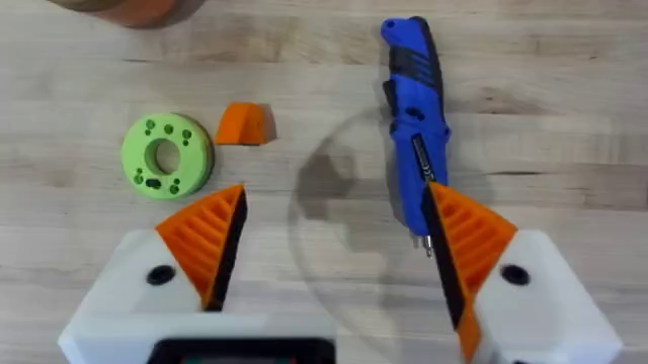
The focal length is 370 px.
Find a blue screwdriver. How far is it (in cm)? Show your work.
Position in the image: (419, 130)
Endpoints: (393, 140), (450, 132)
Span in pixels = √((450 - 393)² + (140 - 132)²) = 58 px
True span ≈ 5.4 cm
Depth = focal length · true span / span in pixels = 370 · 5.4 / 58 = 34.4 cm
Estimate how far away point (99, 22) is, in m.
0.387
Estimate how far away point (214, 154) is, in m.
0.390
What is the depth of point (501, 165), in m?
0.372
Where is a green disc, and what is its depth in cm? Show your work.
Position in the image: (158, 127)
Endpoints: (120, 156), (212, 156)
Span in pixels = 212 - 120 = 92 px
True span ≈ 9.2 cm
Depth = focal length · true span / span in pixels = 370 · 9.2 / 92 = 37.0 cm
